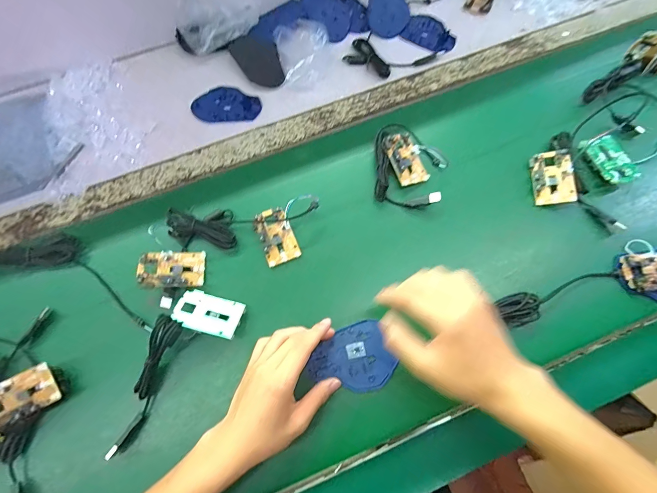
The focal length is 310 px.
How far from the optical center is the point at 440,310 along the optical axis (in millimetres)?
268

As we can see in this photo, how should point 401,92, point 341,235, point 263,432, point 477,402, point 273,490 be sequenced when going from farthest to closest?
1. point 401,92
2. point 341,235
3. point 273,490
4. point 263,432
5. point 477,402

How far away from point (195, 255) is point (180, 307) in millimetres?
72

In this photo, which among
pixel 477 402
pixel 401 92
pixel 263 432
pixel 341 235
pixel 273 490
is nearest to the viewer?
pixel 477 402

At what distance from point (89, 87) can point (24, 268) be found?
316 mm

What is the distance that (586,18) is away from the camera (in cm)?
55.0

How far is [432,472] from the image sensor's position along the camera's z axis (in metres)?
0.33

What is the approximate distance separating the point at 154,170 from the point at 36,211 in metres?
0.18

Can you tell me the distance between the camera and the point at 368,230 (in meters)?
0.44

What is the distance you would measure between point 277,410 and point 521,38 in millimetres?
685

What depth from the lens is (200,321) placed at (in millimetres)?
374

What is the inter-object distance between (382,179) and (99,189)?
0.41 m

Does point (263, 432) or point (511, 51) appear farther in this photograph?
point (511, 51)

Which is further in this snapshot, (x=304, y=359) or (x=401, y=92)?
(x=401, y=92)

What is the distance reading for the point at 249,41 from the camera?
0.54 m

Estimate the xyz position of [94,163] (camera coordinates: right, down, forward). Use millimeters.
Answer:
(-354, -125, 475)

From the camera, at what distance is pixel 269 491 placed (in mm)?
339

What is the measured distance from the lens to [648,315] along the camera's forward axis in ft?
1.24

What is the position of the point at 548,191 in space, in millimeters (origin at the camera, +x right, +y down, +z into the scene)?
(299, -75, 426)

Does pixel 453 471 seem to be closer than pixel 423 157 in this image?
Yes

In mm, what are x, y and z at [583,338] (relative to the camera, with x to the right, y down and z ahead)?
(301, 108, 370)

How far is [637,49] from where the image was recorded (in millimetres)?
493

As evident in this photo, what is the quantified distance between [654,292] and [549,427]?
273 millimetres
